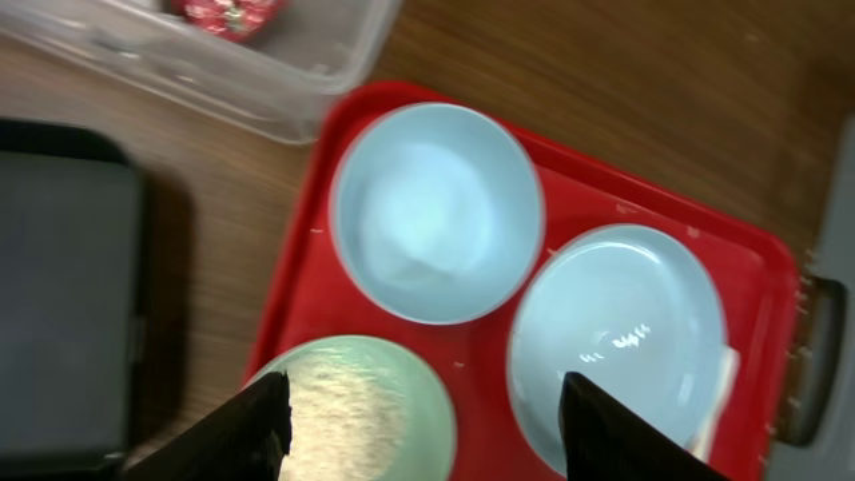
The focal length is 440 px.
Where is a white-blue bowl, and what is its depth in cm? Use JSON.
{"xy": [437, 199], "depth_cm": 28.0}
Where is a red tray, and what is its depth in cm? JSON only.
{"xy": [318, 307], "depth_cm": 26.2}
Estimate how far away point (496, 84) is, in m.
0.298
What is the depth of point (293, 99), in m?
0.248
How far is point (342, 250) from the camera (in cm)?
23.0
